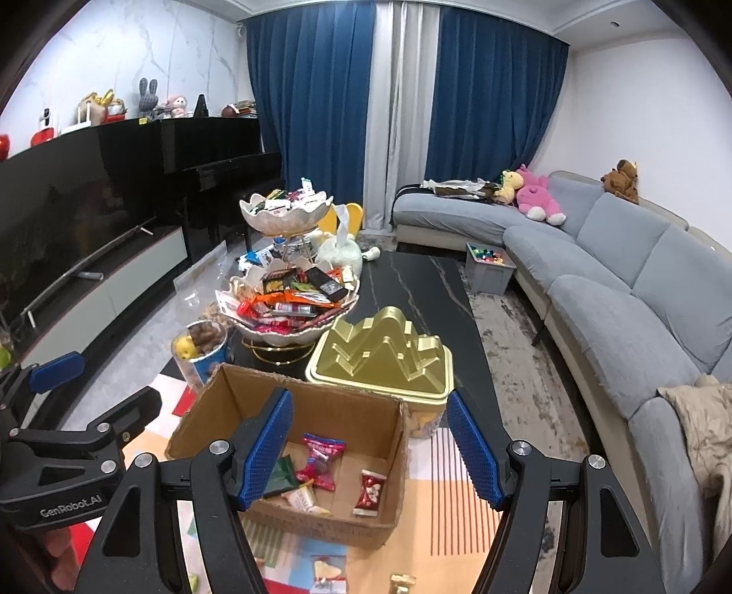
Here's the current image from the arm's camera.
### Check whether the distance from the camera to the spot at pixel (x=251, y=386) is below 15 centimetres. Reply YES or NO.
NO.

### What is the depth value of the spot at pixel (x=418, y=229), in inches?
69.2 inches from the camera.

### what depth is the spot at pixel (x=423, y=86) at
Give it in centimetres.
Maybe 180.3 centimetres.

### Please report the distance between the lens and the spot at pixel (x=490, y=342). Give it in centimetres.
Roughly 123.1 centimetres.

